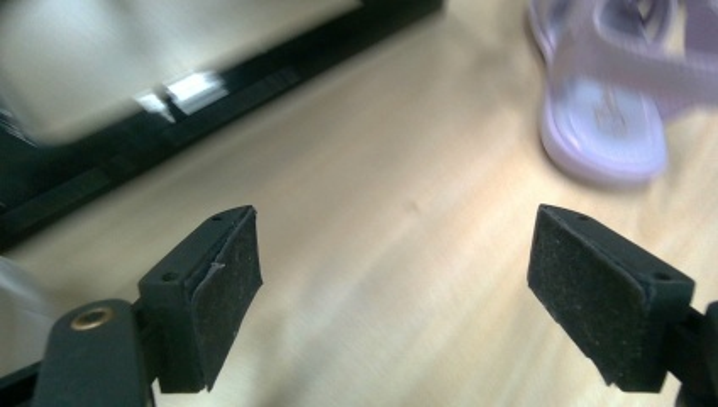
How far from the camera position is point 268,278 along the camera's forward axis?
0.134 meters

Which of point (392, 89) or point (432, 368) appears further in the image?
point (392, 89)

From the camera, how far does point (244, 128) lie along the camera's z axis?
0.170 meters

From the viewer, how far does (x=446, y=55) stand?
21.0 centimetres

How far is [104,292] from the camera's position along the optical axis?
0.126m

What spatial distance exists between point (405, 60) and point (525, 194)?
99mm

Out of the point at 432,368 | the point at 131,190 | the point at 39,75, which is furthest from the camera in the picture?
the point at 39,75

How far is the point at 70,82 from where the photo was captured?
6.88 inches

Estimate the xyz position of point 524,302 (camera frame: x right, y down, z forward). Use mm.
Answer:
(61, 37, 137)

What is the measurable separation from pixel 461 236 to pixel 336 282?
54mm

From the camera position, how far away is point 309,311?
129mm

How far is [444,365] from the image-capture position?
123 millimetres

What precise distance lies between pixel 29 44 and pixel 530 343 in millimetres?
267

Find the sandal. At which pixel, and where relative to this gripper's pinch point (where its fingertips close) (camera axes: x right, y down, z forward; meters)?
[607, 119], offset (0.107, -0.047, 0.059)

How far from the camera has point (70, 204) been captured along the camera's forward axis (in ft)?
0.435

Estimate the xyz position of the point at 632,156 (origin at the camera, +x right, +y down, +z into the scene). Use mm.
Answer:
(123, -21, 164)

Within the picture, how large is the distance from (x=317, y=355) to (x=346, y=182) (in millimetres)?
71
